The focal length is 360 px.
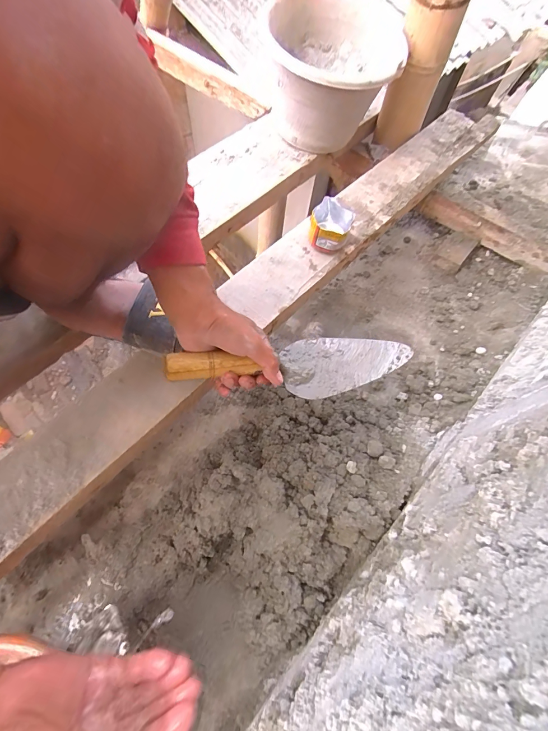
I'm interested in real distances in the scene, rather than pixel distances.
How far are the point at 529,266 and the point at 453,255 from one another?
0.14 m

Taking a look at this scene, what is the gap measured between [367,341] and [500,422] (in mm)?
194

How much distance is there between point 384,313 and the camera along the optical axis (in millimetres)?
728

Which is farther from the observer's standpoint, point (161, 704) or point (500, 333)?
point (500, 333)

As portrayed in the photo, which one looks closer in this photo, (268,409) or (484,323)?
(268,409)

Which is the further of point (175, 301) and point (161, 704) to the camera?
point (175, 301)

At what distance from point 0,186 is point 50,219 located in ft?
0.07

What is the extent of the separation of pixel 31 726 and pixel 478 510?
0.33 m

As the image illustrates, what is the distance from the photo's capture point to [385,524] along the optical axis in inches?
18.42

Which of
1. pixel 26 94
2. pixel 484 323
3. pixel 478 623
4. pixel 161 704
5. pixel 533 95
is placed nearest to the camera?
pixel 26 94

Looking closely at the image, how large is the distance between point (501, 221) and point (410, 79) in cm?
31.5

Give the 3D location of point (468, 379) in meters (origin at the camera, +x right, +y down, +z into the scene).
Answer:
(0.333, 0.024, 0.610)

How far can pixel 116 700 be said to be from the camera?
0.866ft

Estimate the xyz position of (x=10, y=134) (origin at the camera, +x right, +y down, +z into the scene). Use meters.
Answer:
(-0.104, -0.091, 0.140)

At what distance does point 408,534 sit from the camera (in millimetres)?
383

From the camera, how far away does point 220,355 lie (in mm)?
414

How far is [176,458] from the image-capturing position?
0.60m

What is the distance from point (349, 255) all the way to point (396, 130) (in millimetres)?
467

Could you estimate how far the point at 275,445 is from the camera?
0.54m

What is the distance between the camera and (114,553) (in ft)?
1.73

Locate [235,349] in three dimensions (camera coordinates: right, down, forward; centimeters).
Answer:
(-4.3, -1.8, 39.3)

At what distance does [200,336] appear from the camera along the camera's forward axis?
387 millimetres

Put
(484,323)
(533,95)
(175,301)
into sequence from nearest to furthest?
(175,301) < (484,323) < (533,95)
